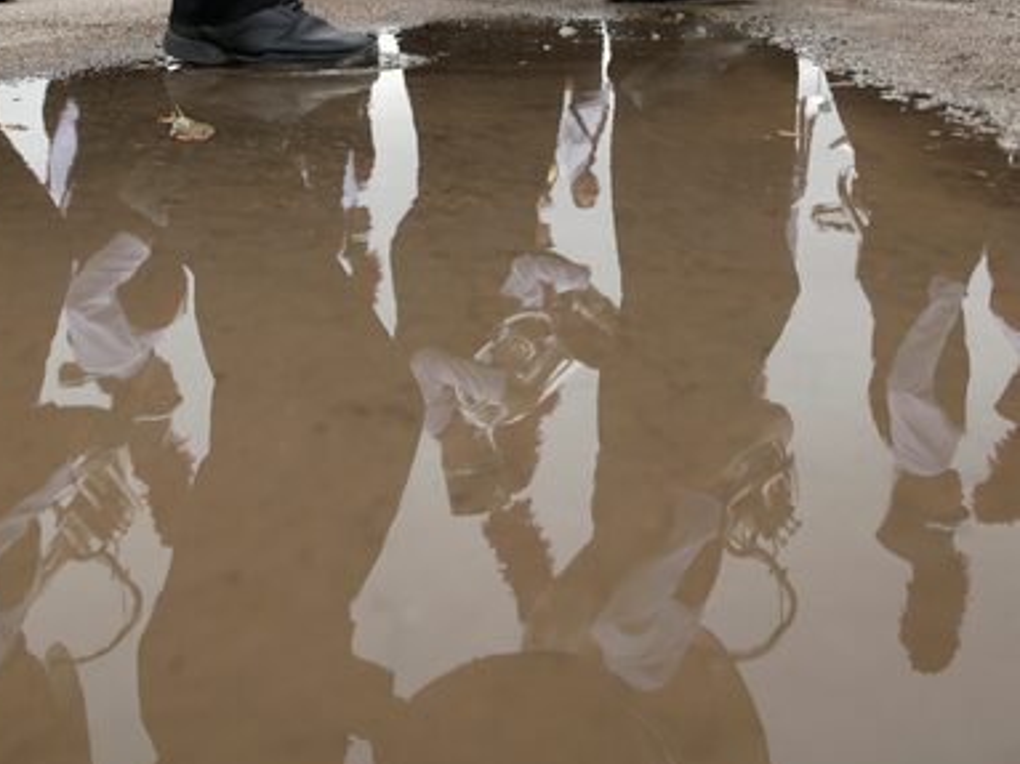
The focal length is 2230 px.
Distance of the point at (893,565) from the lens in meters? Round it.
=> 2.2 metres.
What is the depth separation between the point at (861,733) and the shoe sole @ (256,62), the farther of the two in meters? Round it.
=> 1.3 metres.
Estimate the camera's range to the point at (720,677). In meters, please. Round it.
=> 2.2 metres.
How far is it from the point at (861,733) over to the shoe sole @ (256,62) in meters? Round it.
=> 1.6 metres.
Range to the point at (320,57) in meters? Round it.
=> 3.4 metres.
